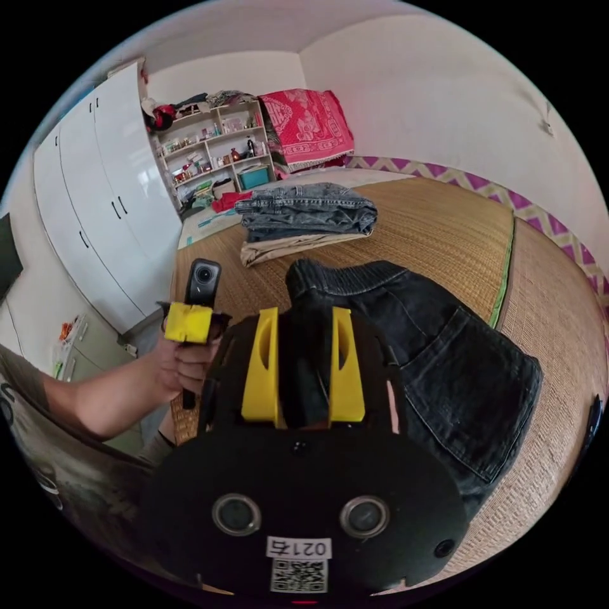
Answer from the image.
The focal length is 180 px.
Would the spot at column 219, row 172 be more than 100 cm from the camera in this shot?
Yes.

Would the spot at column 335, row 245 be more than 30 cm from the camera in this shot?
Yes.

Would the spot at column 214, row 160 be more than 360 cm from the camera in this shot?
No.

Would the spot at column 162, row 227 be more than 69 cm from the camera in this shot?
Yes.

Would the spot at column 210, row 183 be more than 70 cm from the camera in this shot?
Yes.

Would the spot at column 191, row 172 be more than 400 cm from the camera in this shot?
No.

